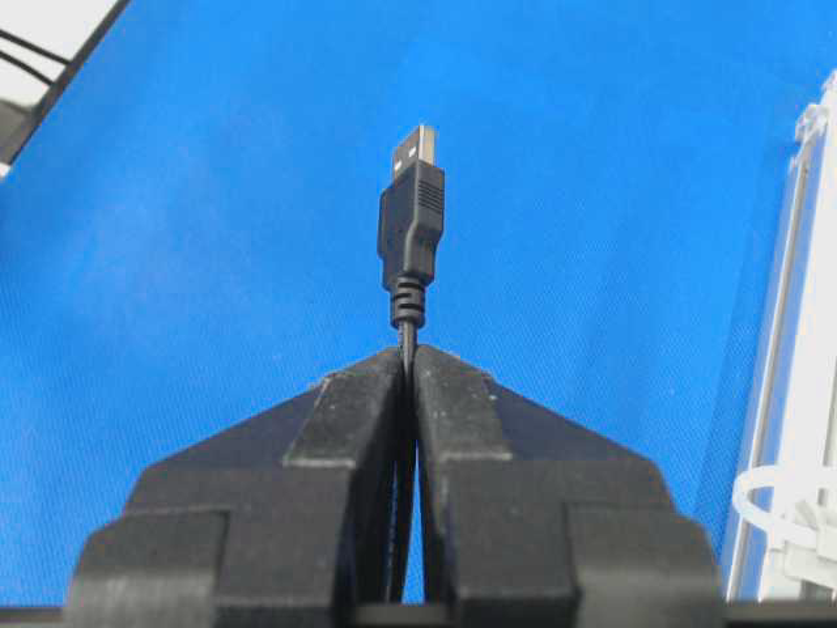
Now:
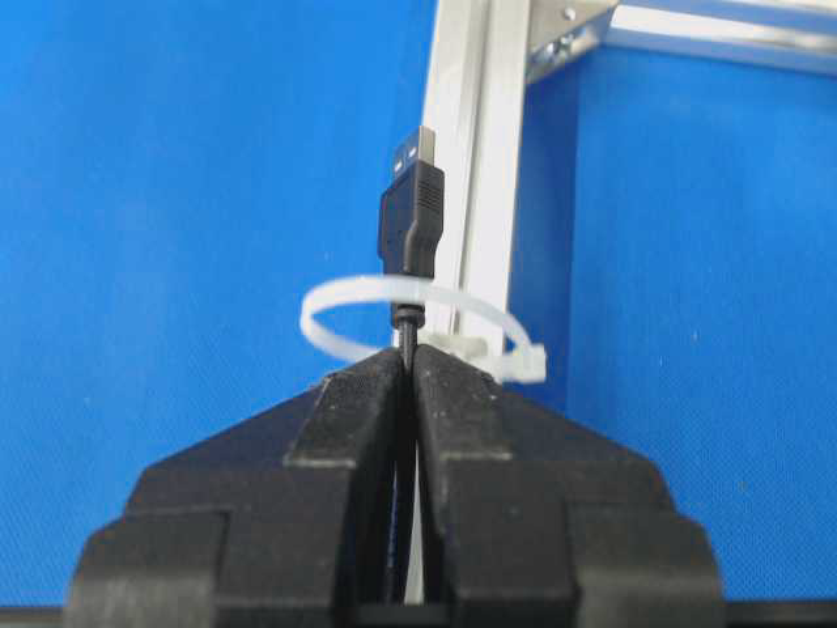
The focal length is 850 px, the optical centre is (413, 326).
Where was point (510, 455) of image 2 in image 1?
on the gripper
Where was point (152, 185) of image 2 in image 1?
[513, 285]
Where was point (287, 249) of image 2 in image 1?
[637, 375]
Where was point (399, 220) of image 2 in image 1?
moved
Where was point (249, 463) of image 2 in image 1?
on the gripper
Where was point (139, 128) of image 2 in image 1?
[503, 226]
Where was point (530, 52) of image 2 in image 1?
out of view
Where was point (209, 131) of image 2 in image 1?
[569, 242]
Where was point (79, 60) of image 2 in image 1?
[451, 149]
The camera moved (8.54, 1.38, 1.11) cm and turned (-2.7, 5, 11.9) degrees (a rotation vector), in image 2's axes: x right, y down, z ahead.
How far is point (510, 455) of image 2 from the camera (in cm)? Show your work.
Match in image 1: it moves with the camera, so can't triangulate
Depth ≈ 9.9 cm
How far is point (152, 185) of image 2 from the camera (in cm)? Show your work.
Match in image 1: (513, 285)
Lens distortion: small
With the camera's turn undone = (513, 285) rotated by (2.7, -5, -11.9) degrees = (424, 233)
Parallax in x = 424 - 152 = 272 px
Pixels from centre = 424 - 413 = 11 px
Depth = (focal length · move right - pixels from centre · move ahead) / parallax = (850 · 8.54 - 11 · 1.11) / 272 = (7259 - 12.21) / 272 = 7246.79 / 272 = 26.6 cm
